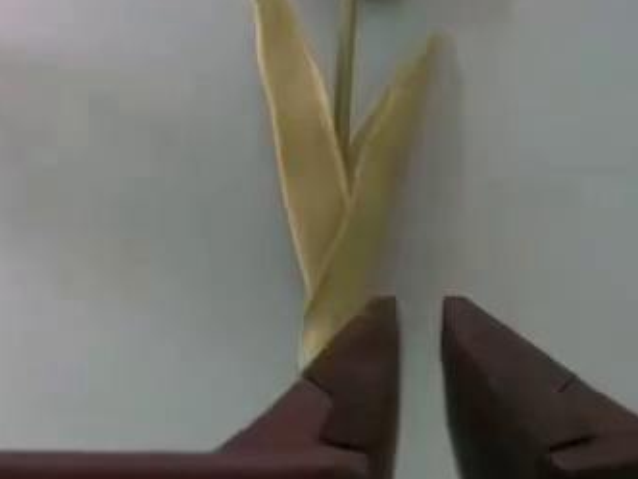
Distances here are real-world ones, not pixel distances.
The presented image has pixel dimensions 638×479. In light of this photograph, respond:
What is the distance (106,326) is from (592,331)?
0.447ft

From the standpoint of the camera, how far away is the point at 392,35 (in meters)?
0.181

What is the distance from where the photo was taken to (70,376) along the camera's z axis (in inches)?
7.21

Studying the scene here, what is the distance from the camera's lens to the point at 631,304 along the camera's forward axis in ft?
0.540

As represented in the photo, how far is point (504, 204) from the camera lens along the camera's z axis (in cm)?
17.2

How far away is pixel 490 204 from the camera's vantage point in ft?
0.565

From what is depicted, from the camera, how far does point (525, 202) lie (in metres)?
0.171

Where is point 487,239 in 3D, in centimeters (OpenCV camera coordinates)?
(4.7, 0.0, 17.1)

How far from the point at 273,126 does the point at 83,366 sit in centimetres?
8.7

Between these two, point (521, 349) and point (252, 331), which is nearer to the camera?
point (521, 349)

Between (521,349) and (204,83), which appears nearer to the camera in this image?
(521,349)

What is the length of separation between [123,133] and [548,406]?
156 mm

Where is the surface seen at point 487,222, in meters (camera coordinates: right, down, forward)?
(0.048, -0.005, 0.172)

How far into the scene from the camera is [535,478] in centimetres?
6.0

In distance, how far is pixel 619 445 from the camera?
0.058 meters

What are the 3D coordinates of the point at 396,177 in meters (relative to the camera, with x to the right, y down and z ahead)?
(0.022, -0.017, 0.175)

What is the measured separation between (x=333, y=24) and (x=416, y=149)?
45mm

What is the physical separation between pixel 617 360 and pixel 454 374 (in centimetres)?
10.0

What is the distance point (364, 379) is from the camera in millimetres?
72

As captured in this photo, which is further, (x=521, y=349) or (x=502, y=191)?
(x=502, y=191)
